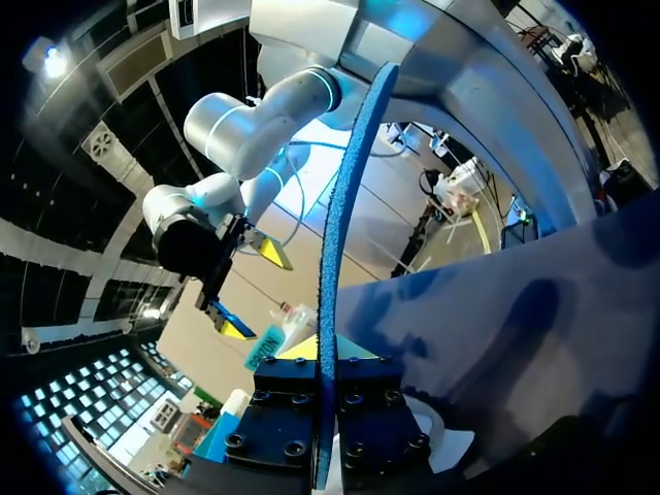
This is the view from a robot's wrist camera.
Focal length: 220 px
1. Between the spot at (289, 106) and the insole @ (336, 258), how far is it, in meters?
About 0.381 m, straight-line.
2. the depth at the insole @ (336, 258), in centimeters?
Roughly 7.6 cm.
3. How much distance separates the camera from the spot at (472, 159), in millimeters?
About 1657 mm.
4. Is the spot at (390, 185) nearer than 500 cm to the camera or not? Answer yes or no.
Yes
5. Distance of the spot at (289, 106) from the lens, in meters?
About 0.333 m.
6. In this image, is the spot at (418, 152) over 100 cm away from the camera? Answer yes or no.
Yes
